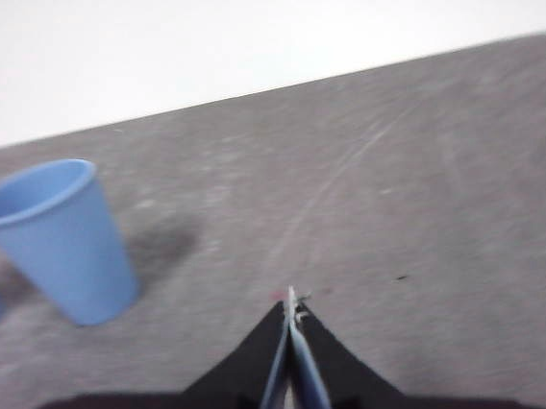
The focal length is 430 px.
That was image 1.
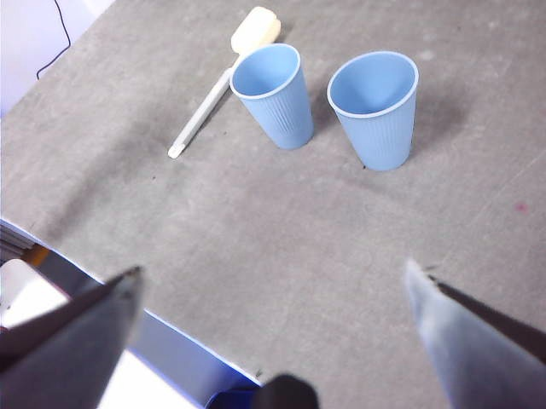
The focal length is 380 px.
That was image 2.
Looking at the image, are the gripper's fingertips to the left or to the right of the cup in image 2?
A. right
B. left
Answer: B
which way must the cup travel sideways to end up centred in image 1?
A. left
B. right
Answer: B
